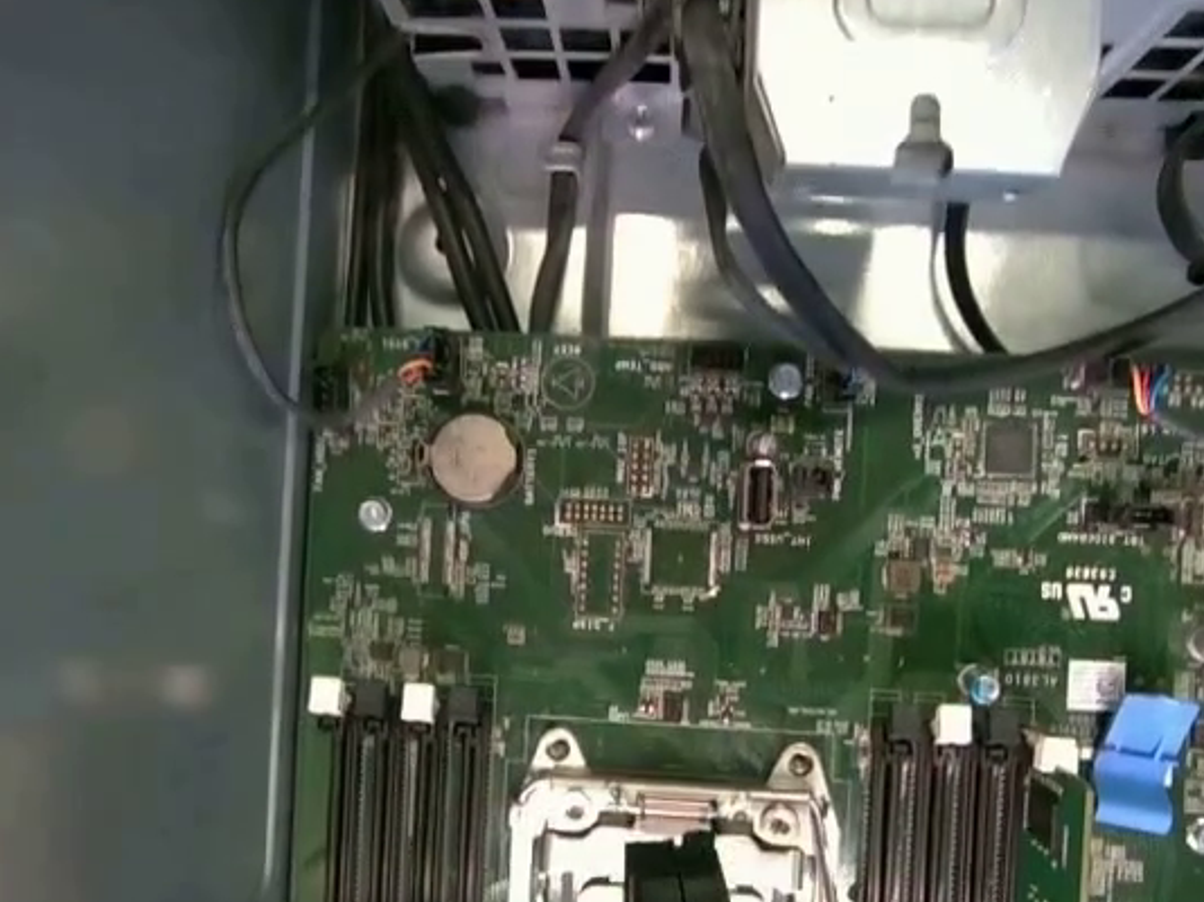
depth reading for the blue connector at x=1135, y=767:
20 cm
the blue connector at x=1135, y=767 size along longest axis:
3 cm
